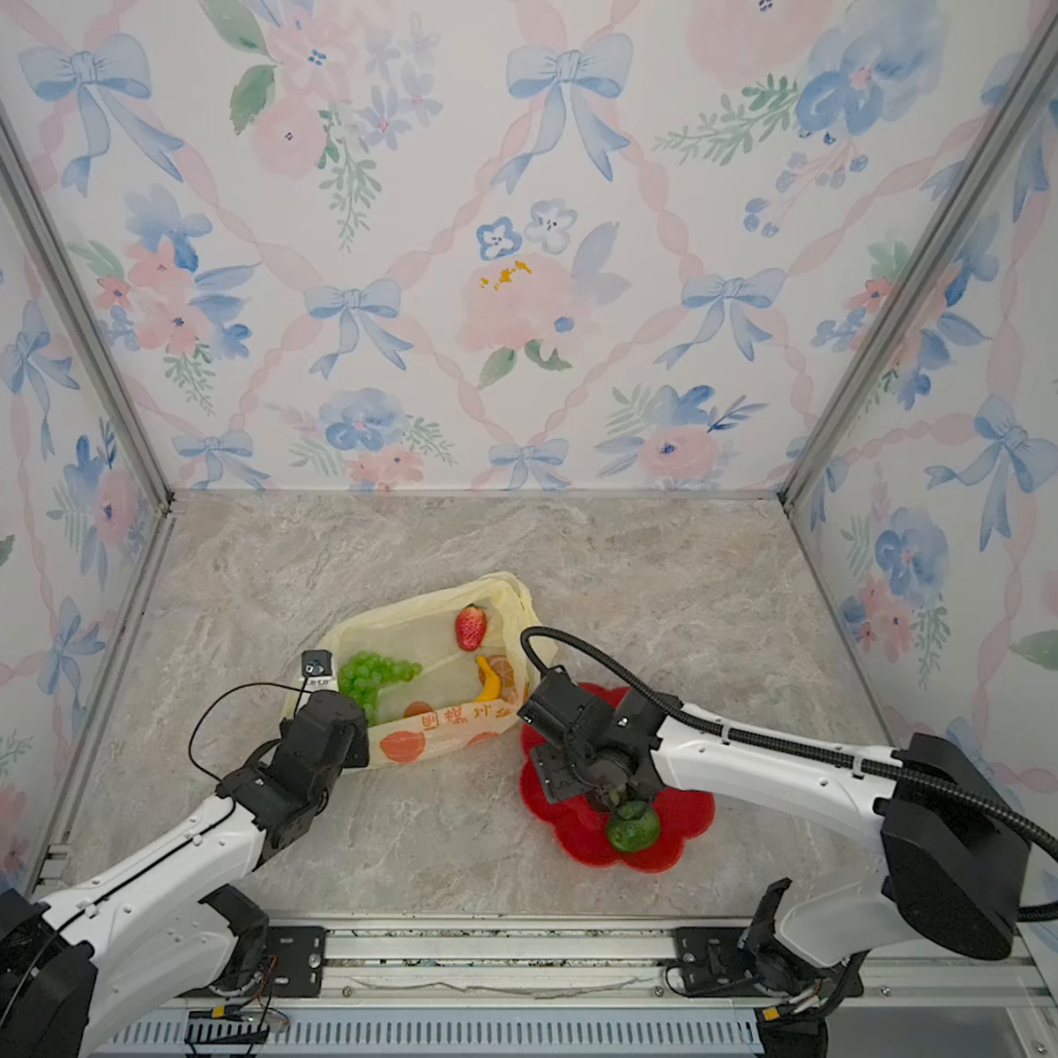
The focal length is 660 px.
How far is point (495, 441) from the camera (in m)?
1.18
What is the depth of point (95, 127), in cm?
79.6
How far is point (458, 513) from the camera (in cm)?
120.9
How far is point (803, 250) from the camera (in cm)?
91.6
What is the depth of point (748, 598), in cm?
108.8
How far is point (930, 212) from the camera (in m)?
0.87
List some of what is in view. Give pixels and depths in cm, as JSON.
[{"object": "aluminium base rail frame", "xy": [371, 986], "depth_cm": 74.3}]
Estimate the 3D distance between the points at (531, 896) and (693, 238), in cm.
89.7
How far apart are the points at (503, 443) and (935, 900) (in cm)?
89.2
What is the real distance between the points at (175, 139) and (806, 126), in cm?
77.5
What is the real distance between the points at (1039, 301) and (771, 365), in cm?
32.0
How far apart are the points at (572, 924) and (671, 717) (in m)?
0.36
